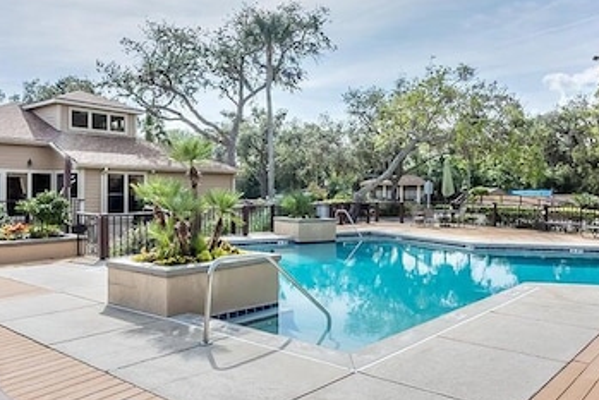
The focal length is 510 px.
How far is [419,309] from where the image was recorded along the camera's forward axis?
900cm

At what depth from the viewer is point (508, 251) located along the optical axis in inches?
582

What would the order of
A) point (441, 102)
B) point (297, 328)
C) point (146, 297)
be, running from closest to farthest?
point (146, 297), point (297, 328), point (441, 102)

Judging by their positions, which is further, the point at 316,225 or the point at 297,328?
the point at 316,225

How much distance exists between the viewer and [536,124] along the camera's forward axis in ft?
70.6

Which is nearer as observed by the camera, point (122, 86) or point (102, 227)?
point (102, 227)

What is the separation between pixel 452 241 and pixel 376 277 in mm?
5073

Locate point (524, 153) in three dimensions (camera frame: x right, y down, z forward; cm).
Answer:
(951, -197, 2103)

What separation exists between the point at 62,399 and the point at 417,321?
5.80m

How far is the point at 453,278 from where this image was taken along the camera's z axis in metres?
11.7

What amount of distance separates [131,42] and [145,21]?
141 cm

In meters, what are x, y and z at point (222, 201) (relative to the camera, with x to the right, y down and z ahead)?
(-1.13, 0.02, 7.66)

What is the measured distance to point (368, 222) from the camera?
23075mm

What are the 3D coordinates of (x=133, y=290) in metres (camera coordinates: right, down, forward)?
(-2.06, 1.13, 6.53)

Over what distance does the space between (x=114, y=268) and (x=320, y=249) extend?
9485 mm

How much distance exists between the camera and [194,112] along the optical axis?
3099 cm

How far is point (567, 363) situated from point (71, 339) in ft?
15.5

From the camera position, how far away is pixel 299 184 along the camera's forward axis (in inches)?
1336

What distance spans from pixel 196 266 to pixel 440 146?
18757mm

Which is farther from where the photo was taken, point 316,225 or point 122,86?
point 122,86

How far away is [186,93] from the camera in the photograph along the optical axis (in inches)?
1210

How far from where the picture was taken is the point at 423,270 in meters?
12.9

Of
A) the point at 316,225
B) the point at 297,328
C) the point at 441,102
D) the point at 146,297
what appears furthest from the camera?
the point at 441,102
